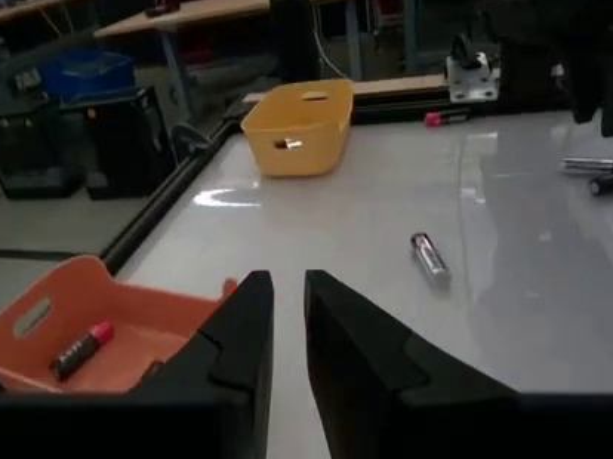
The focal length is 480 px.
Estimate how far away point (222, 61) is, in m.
3.385
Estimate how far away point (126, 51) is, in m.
3.754
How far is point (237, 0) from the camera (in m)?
2.934
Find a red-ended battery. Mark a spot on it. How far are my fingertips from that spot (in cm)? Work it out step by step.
Where the fingertips would meet: at (284, 292), depth ~ 11.0 cm
Red-ended battery: at (82, 350), depth ~ 32.5 cm
Forward = object depth - fingertip depth = 32.5 - 11.0 = 21.5 cm
Right of the fingertips ~ -11.7 cm
Down from the fingertips ~ 7.7 cm
Distance = sqrt(forward**2 + right**2 + down**2) = sqrt(21.5**2 + (-11.7)**2 + 7.7**2) = 25.7 cm
